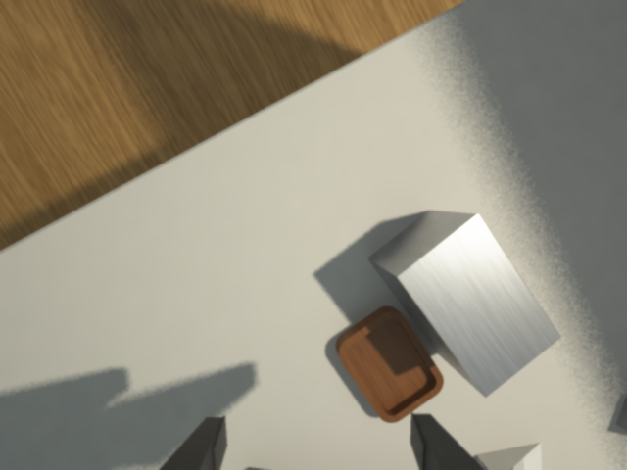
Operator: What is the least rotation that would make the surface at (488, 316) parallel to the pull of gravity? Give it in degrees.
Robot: 90
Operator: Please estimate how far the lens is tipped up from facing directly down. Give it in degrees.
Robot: 9
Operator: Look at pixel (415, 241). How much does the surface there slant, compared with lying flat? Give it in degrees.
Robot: 90
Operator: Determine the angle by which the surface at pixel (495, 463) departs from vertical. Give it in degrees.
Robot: 0
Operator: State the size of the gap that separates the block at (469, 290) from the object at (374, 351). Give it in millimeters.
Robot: 4
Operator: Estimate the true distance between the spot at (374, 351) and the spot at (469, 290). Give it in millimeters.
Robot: 91
